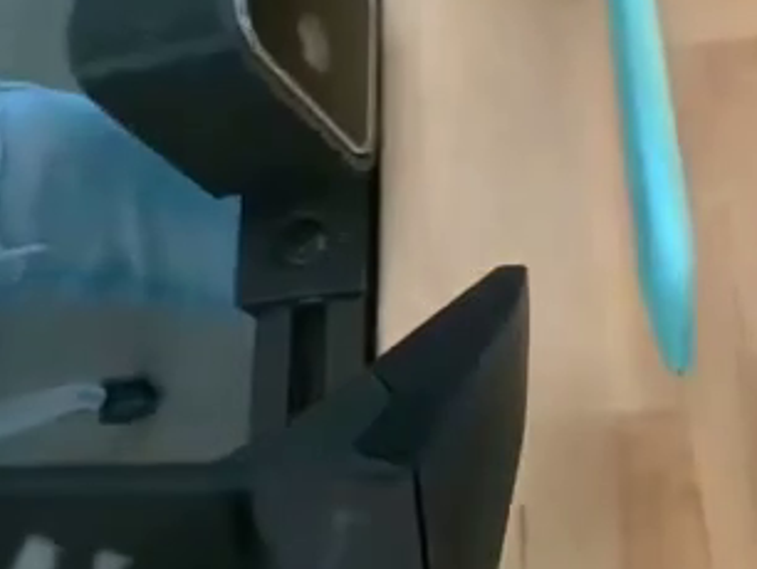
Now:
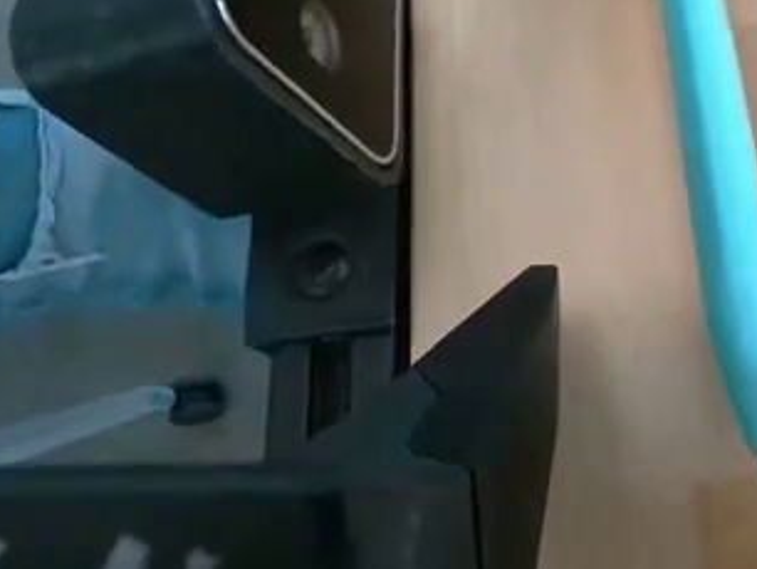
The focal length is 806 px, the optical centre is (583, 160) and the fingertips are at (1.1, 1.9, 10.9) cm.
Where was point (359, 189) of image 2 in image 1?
[338, 174]
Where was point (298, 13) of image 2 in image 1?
[296, 25]
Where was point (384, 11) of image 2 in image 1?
[361, 21]
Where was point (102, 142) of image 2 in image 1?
[132, 129]
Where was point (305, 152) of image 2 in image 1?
[296, 142]
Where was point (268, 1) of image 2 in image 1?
[276, 16]
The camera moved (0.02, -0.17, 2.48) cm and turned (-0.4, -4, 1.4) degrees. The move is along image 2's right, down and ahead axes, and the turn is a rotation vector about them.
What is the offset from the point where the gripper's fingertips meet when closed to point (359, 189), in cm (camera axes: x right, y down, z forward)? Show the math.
Same point in image 1: (338, 174)
Lens distortion: small
Corrected for the turn = (338, 174) rotated by (0.4, 4, -1.4) degrees = (399, 173)
Shift in x = 399 − 359 = 40 px
Pixels from centre = 399 − 583 = -184 px
Depth = (focal length × move right − pixels from centre × move ahead) / shift = (806 × 0.02 − (-184) × 2.48) / 40 = (16.12 − (-456.32)) / 40 = 472.44 / 40 = 11.8 cm
Right of the camera = (x − centre x) × depth / focal length = (359 − 583) × 11.8 / 806 = -3.3 cm
Down from the camera = (y − centre y) × depth / focal length = (189 − 160) × 11.8 / 806 = 0.4 cm
From the fingertips = (right, down, depth) − fingertips = (-3.3, 0.4, 11.8) − (1.1, 1.9, 10.9) = (-4.4, -1.5, 0.9) cm
Is that point where the fingertips would close? maybe
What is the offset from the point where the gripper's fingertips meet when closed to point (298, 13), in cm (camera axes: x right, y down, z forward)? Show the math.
Same point in image 1: (296, 25)
Lens distortion: small
Corrected for the turn = (296, 25) rotated by (0.4, 4, -1.4) degrees = (354, 28)
Shift in x = 354 − 298 = 56 px
Pixels from centre = 354 − 583 = -229 px
Depth = (focal length × move right − pixels from centre × move ahead) / shift = (806 × 0.02 − (-229) × 2.48) / 56 = (16.12 − (-567.92)) / 56 = 584.04 / 56 = 10.4 cm
Right of the camera = (x − centre x) × depth / focal length = (298 − 583) × 10.4 / 806 = -3.7 cm
Down from the camera = (y − centre y) × depth / focal length = (13 − 160) × 10.4 / 806 = -1.9 cm
From the fingertips = (right, down, depth) − fingertips = (-3.7, -1.9, 10.4) − (1.1, 1.9, 10.9) = (-4.8, -3.8, -0.5) cm
Is that point where the fingertips would close? no
